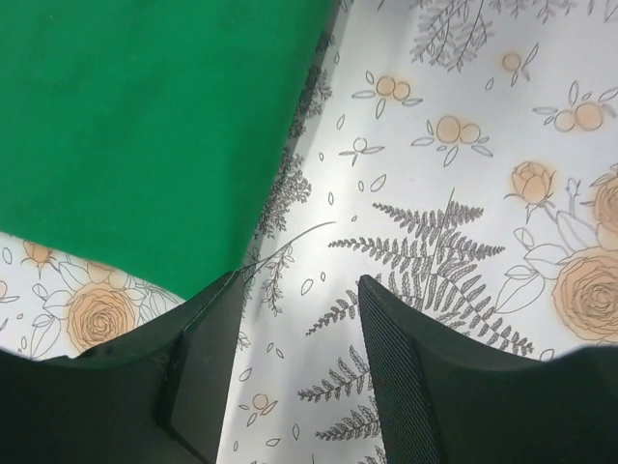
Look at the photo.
how far in front of the tool tip is the green cloth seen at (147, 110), along the approach
(A) 74 mm
(B) 37 mm
(C) 301 mm
(D) 149 mm
A

Check: the green cloth lies to the left of the end effector?
(A) Yes
(B) No
A

